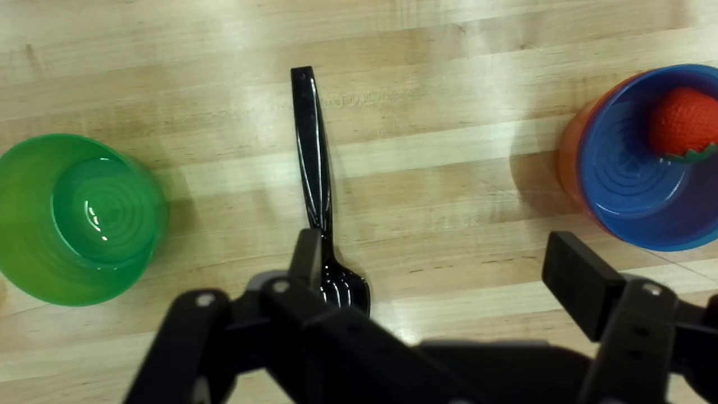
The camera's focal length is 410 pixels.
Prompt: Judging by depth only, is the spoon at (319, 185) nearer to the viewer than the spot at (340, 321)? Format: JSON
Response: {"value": false}

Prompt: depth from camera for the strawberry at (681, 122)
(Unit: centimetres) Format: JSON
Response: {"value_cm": 26.7}

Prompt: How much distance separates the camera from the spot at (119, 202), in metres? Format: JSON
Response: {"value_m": 0.322}

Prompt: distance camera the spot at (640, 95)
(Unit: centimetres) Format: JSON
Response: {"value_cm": 29.2}

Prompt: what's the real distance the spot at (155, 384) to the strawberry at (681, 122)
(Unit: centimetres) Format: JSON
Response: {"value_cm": 32.3}

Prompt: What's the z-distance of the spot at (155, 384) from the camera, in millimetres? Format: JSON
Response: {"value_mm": 79}

